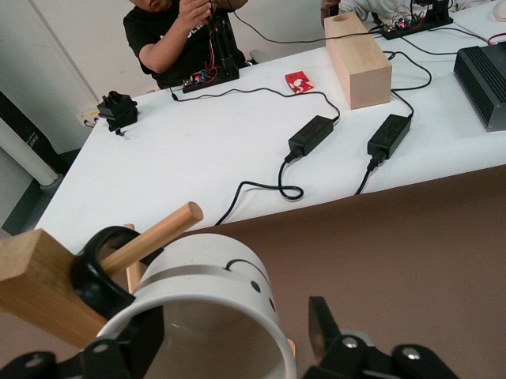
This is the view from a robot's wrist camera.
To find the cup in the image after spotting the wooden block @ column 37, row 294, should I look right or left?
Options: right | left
right

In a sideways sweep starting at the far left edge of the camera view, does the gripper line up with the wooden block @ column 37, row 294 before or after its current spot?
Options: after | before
before

